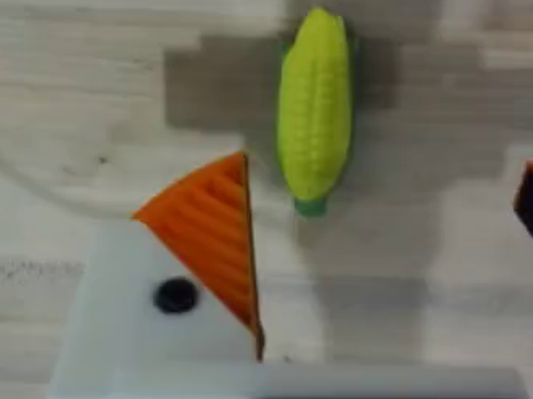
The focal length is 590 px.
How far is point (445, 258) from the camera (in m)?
0.318
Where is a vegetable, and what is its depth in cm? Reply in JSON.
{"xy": [314, 103], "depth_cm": 25.2}
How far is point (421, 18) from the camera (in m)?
0.265
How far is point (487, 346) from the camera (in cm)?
34.3
